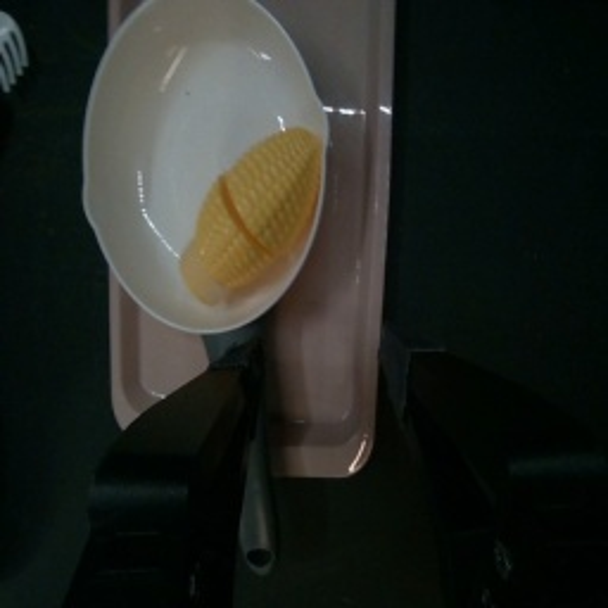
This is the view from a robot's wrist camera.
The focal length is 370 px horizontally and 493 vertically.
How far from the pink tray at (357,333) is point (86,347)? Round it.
Approximately 16 cm.

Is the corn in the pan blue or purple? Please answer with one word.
Yellow

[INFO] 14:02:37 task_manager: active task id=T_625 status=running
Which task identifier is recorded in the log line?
The recorded task identifier is T_625.

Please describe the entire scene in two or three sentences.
A pan with a white interior holds a yellow toy-like ear of corn and rests over a pale pink rectangular tray. The tray lies on a dark surface, and part of a white fork-like object is visible at the left edge. Two dark gripper fingers extend into the view from the bottom.

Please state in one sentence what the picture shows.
The picture shows a dimly lit view, between two dark gripper fingers, of a white pan containing a yellow ear of corn above a pinkish tray.

